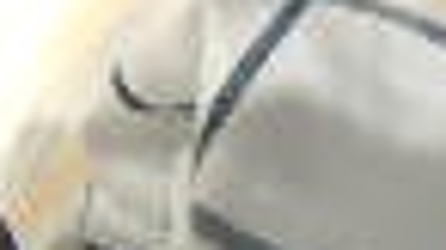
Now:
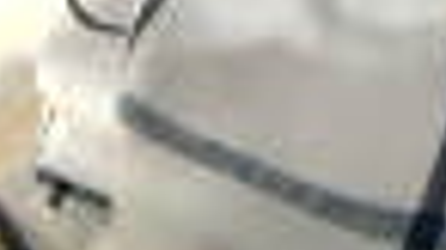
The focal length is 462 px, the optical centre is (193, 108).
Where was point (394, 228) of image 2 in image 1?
out of view
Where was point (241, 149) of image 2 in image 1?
out of view
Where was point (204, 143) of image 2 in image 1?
out of view
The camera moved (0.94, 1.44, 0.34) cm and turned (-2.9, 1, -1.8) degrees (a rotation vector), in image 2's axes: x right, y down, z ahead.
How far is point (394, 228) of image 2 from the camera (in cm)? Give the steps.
In image 1: out of view, so can't triangulate
Depth by eye ~ 4.9 cm
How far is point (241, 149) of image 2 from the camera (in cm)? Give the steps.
In image 1: out of view, so can't triangulate
Depth by eye ~ 6.5 cm
